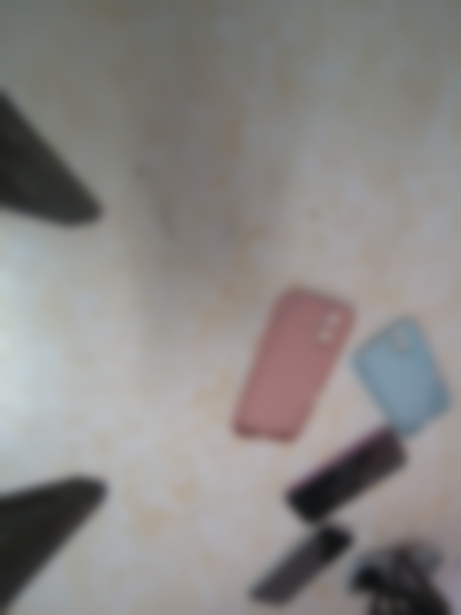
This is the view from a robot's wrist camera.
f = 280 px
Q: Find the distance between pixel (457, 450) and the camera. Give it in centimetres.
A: Pixel (457, 450) appears at a camera distance of 35.9 cm.
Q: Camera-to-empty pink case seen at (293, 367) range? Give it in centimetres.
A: The distance between the lens and the empty pink case seen at (293, 367) is 27.0 cm.
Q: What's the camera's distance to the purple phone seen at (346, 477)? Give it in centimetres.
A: The z-distance from the camera to the purple phone seen at (346, 477) is 31.0 cm.
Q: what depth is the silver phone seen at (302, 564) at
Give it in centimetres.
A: Relative to the camera, the silver phone seen at (302, 564) sits at a depth of 32.9 cm.
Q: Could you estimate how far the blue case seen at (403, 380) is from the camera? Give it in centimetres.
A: The camera sees the blue case seen at (403, 380) at a depth of 30.3 cm.
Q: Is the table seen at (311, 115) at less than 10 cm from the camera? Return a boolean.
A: False
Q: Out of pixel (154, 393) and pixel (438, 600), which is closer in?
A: The nearer to the camera, of pixel (154, 393) and pixel (438, 600), is pixel (154, 393).
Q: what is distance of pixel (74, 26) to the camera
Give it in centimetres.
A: Pixel (74, 26) sits 19.2 cm from the camera.
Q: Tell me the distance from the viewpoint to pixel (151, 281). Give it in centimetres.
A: Pixel (151, 281) lies at roughly 22.7 cm from the camera.
